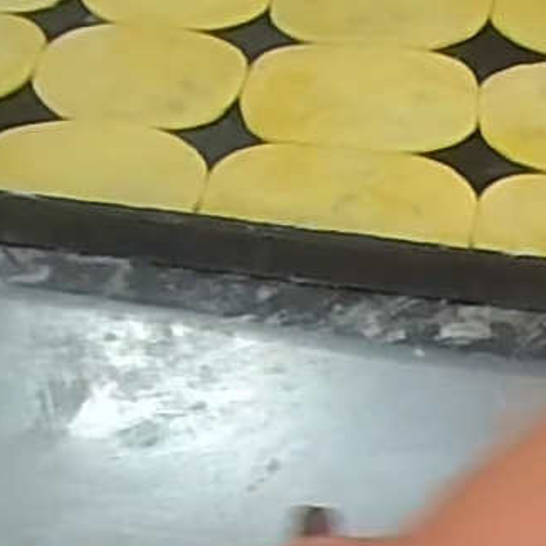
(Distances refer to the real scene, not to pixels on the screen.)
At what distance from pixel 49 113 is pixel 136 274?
13.9 centimetres

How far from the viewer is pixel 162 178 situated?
1.860 feet

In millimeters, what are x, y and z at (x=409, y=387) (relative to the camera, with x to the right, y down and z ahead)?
(66, 55, 502)

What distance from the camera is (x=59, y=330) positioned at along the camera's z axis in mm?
513

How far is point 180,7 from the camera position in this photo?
67.6 cm

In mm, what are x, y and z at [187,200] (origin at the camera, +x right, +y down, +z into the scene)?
(-46, -39, 555)

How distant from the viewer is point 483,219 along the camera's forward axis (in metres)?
0.558

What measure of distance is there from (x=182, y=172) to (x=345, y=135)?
0.326 feet

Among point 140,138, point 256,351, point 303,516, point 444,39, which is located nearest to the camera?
point 303,516

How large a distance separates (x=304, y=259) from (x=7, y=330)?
0.152 meters

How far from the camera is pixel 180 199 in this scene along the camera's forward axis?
557 millimetres

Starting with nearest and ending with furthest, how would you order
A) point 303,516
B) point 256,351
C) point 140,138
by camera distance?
point 303,516 → point 256,351 → point 140,138

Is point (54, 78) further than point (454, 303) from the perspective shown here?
Yes

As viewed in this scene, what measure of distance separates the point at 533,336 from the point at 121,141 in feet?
0.839

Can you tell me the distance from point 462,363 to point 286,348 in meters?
0.086

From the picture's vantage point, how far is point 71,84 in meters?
0.620

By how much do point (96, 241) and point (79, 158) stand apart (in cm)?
7.4

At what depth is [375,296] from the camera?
0.528m

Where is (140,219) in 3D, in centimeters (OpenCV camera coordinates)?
(-6.6, -2.7, 51.2)

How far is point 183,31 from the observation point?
2.176 ft

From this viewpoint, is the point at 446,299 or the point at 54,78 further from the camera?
the point at 54,78

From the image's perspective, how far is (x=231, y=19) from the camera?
67.2 centimetres

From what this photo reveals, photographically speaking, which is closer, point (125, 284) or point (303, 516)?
point (303, 516)
